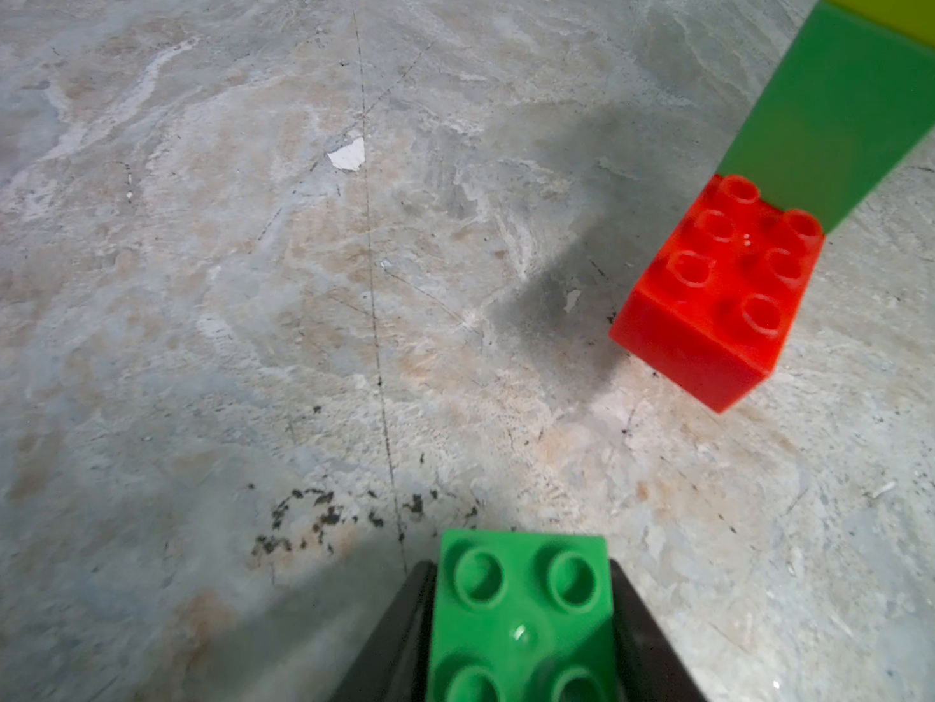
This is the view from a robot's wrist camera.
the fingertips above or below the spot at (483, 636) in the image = above
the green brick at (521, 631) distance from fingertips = 0.023m
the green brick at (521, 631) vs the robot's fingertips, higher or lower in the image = lower
